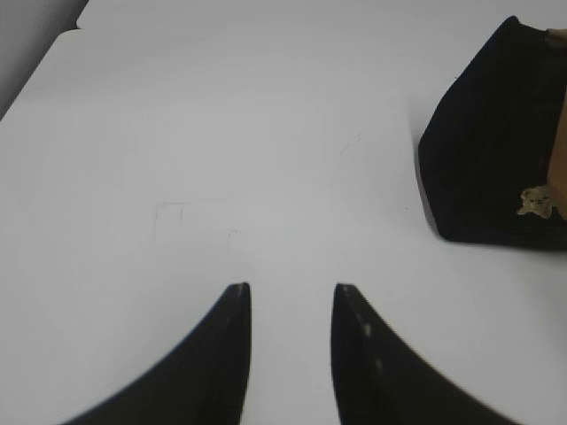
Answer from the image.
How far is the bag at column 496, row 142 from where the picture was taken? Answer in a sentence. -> The bag at column 496, row 142 is at a depth of 11.9 inches.
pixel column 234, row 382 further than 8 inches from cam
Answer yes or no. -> No.
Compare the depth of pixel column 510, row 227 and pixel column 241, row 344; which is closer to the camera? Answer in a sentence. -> Between pixel column 510, row 227 and pixel column 241, row 344, the one more in the foreground is pixel column 241, row 344.
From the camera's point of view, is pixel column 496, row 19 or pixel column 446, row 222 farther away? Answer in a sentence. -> Between pixel column 446, row 222 and pixel column 496, row 19, the more distant from the lens is pixel column 496, row 19.
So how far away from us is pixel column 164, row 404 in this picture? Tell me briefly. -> The depth of pixel column 164, row 404 is 2.6 inches.
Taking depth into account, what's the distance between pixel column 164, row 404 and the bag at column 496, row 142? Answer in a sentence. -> The direct distance between pixel column 164, row 404 and the bag at column 496, row 142 works out to 11.6 inches.
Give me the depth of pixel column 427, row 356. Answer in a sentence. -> The camera is separated from pixel column 427, row 356 by 10.8 inches.
